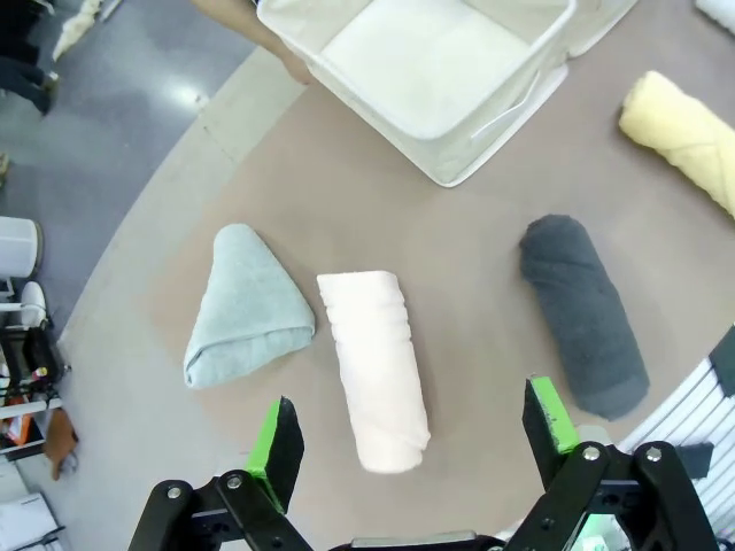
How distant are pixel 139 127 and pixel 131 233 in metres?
0.57

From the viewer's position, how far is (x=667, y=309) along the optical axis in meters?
0.38

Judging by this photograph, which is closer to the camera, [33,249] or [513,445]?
[513,445]

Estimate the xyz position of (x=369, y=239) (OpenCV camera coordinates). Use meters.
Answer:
(0.005, -0.048, 0.488)

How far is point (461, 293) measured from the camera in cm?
45.3

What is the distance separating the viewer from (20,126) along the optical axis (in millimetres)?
2448

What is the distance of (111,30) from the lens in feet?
6.68

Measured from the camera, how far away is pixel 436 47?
1.496 ft

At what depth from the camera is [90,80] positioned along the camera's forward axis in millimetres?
2072

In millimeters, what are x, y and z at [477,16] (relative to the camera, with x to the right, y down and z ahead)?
(142, -334, 439)

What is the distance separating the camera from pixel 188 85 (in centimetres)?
173.3

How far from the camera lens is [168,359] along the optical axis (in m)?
1.69

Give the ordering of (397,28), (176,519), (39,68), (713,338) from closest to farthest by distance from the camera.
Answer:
(176,519) < (713,338) < (397,28) < (39,68)

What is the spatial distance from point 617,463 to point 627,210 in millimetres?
399

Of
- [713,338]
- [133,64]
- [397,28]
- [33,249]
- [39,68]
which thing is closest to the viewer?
[713,338]

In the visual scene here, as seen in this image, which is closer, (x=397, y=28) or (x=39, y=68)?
(x=397, y=28)

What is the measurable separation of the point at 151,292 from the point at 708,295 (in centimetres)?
77.3

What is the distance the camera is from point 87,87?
2076mm

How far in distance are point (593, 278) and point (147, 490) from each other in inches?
88.35

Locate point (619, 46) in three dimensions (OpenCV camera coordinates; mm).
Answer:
(313, -288, 384)

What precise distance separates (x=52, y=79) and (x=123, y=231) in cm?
183.0

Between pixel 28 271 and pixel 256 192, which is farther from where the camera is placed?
pixel 28 271

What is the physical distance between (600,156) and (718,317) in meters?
0.23
